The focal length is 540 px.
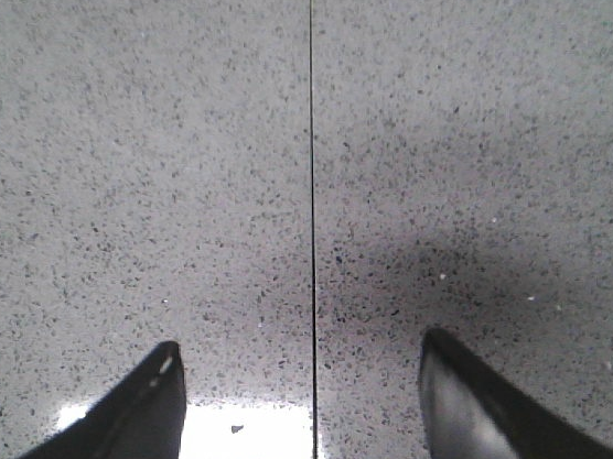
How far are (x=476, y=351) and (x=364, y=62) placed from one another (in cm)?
16.8

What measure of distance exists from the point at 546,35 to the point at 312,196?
157mm

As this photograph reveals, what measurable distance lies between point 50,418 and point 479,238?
0.801 feet

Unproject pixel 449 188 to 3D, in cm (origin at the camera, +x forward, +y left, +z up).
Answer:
(29.3, -7.7, 2.2)

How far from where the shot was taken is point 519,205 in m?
0.29

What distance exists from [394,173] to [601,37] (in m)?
0.14

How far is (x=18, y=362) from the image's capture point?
0.950 ft

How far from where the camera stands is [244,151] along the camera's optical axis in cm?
30.2

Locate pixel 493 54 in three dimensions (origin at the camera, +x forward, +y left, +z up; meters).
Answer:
(0.304, -0.103, 0.097)

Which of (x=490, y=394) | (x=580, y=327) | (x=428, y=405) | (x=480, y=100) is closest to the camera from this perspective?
(x=490, y=394)

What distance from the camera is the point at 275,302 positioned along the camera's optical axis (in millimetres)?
288

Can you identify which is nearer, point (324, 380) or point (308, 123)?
point (324, 380)

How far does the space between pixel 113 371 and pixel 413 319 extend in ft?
0.53

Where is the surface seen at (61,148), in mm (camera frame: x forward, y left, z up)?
(307, 139, 46)

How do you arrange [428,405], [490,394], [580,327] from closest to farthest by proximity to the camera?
[490,394], [428,405], [580,327]

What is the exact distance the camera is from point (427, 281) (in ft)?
0.94

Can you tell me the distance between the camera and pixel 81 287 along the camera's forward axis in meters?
0.29

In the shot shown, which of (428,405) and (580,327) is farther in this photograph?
(580,327)

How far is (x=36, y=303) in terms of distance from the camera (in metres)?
0.29

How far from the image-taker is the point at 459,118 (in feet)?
0.98

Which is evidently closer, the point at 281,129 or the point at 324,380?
the point at 324,380

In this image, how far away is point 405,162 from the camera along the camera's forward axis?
297 millimetres

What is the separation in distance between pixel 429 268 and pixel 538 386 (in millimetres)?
79
